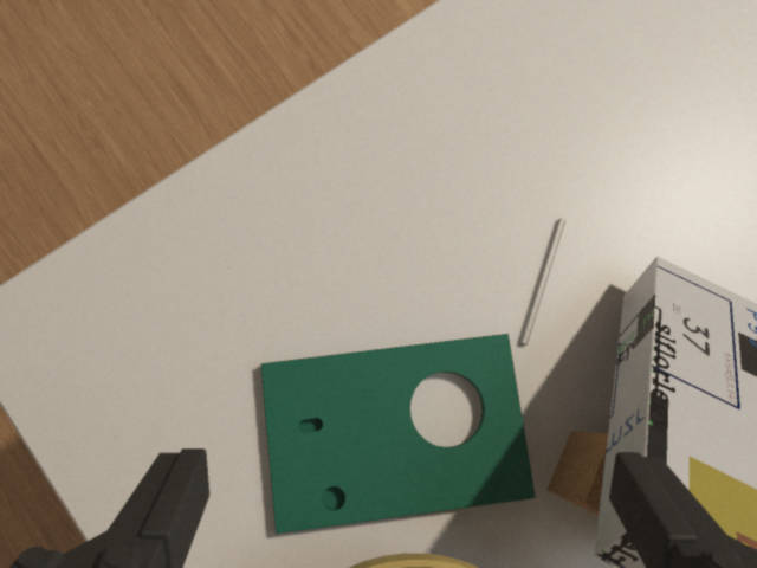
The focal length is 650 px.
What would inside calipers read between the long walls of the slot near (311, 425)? 7mm
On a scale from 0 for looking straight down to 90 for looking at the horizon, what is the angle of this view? 12°
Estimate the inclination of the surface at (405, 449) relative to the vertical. 90°
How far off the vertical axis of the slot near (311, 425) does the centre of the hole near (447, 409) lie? 71mm
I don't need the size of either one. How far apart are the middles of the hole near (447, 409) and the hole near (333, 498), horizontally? 73mm
